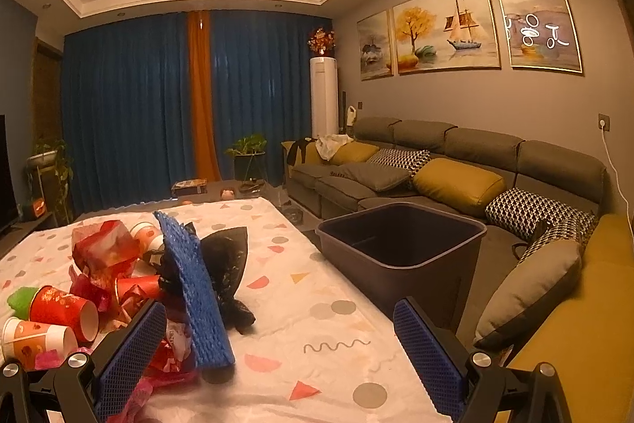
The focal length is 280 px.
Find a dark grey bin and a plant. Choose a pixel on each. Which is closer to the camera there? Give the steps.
Dark grey bin: at (397, 250), depth ≈ 55.2 cm
Plant: at (248, 146), depth ≈ 161.0 cm
Depths: 55.2 < 161.0
Closer to the camera: dark grey bin
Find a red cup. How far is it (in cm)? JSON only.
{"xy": [54, 307], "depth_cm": 24.4}
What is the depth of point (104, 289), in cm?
30.7
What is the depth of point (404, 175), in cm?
183.0
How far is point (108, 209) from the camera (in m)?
3.065
